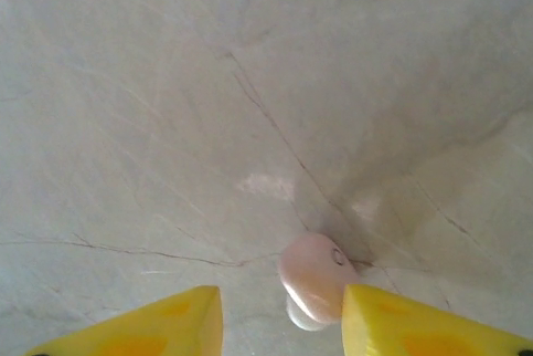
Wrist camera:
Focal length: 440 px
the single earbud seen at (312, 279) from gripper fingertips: 0.01 m.
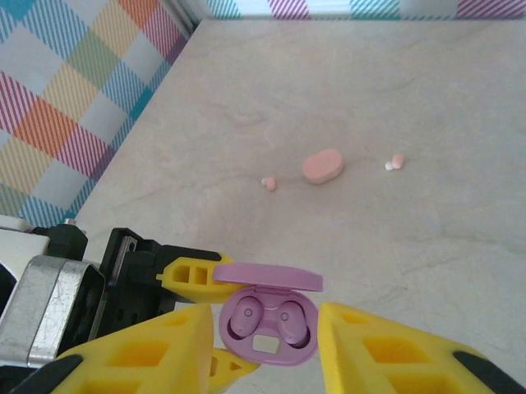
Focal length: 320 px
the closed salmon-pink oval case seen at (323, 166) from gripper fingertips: 0.39 m.
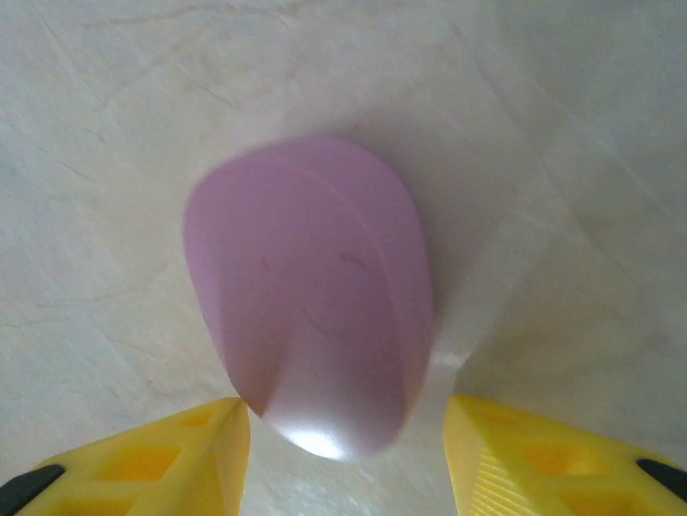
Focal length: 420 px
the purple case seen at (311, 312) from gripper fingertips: 0.04 m.
